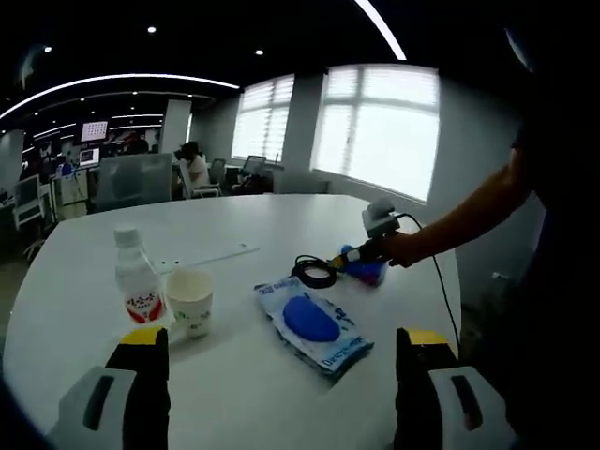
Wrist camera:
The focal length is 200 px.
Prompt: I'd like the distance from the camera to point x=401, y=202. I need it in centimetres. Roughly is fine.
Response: 191 centimetres

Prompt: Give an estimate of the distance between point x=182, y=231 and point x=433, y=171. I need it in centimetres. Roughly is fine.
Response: 215 centimetres

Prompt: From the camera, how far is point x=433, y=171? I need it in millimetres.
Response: 1567 millimetres

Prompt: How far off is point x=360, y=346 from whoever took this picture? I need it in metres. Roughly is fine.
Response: 0.25 metres

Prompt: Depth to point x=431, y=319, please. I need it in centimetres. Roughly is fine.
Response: 31 centimetres

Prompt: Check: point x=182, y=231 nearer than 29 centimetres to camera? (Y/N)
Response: N

